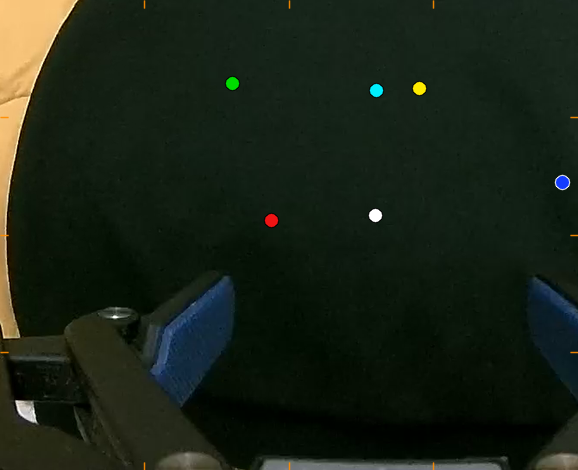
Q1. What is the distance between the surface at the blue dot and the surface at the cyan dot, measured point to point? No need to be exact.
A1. Roughly 12 cm in a straight line.

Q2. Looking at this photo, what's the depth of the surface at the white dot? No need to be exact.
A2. 33 cm.

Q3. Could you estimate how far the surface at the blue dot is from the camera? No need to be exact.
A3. Its depth is about 34 cm.

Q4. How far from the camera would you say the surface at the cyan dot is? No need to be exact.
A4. That's 37 cm.

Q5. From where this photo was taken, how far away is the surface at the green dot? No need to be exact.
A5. Looks like 36 cm.

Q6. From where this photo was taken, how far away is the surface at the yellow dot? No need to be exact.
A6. The camera is 37 cm from the surface at the yellow dot.

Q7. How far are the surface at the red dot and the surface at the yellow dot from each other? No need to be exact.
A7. ~13 cm

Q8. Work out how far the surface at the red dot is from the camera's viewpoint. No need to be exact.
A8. Around 32 cm.

